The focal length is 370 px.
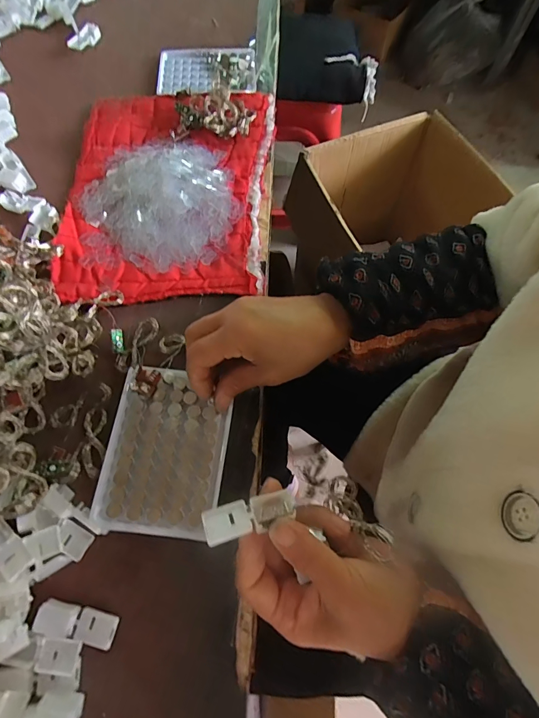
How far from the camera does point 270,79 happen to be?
0.504 m

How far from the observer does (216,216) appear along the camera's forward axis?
403mm

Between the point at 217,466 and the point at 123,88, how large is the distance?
1.706 ft

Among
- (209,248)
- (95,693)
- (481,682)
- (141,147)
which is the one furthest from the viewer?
(141,147)

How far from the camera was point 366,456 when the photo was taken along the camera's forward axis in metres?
0.440

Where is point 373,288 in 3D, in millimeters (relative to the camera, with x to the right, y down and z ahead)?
(77, -52, 274)

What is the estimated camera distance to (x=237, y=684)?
0.252m

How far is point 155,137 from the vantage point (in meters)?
0.453

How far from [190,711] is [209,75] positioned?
671 millimetres

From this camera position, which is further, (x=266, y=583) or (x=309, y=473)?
(x=309, y=473)

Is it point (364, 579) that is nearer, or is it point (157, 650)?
point (364, 579)

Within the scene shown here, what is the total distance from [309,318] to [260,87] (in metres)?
0.404

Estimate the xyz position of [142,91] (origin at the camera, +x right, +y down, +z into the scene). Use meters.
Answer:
(-0.169, -0.358, 0.495)

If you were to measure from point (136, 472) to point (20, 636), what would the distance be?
0.122m

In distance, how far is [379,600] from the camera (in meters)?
0.214

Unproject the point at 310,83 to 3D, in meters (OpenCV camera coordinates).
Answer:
(0.095, -0.630, 0.844)

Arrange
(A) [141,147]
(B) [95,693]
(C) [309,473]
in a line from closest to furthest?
(B) [95,693] < (A) [141,147] < (C) [309,473]

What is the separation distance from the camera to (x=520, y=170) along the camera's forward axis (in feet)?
4.682

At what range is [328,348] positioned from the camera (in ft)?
0.918

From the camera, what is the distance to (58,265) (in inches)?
14.80

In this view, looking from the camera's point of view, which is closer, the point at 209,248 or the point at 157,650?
the point at 157,650

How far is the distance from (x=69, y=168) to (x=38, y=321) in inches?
9.55

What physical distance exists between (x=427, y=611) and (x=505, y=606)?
45mm
